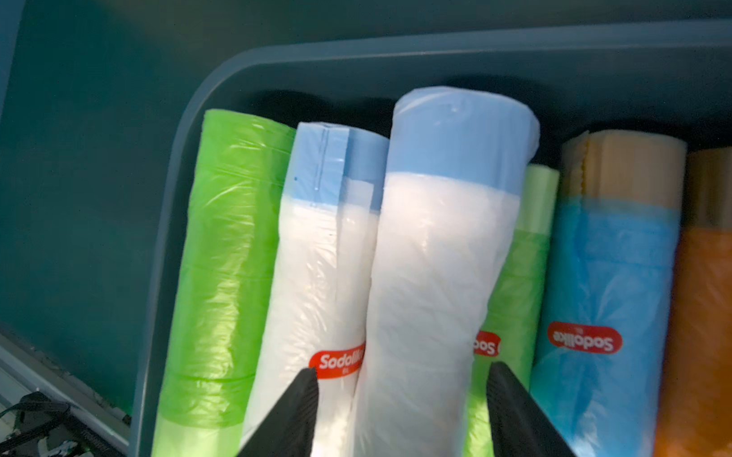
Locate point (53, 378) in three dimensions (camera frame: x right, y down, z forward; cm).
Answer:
(-28.3, 12.7, 30.1)

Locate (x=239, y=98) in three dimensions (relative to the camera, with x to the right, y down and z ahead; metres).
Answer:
(-0.066, -0.064, 0.163)

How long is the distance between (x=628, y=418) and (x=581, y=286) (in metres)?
0.046

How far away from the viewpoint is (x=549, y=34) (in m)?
0.094

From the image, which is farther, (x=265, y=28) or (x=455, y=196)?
(x=265, y=28)

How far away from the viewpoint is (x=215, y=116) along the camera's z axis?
5.20 inches

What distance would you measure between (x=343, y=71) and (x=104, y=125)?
11.18 inches

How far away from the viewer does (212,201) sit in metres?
0.129

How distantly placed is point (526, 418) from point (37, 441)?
1.293 feet

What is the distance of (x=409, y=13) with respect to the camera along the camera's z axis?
7.54 inches

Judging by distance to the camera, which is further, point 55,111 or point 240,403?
point 55,111

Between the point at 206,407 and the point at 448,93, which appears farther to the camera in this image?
the point at 206,407

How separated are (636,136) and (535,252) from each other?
56 millimetres

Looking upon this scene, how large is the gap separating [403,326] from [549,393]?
70 mm

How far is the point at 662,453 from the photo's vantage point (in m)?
0.108

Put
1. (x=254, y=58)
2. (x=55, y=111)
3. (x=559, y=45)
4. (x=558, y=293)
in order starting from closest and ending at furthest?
(x=559, y=45) → (x=558, y=293) → (x=254, y=58) → (x=55, y=111)

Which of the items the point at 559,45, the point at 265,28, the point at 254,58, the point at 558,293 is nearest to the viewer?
the point at 559,45

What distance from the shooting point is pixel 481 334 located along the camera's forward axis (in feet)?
0.401

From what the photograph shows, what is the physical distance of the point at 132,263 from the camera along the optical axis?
10.75 inches

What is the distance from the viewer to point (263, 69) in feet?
0.468

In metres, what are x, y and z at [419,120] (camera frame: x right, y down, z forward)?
(0.019, -0.034, 0.101)

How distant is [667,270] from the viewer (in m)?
0.106

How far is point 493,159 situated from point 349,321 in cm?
7.3
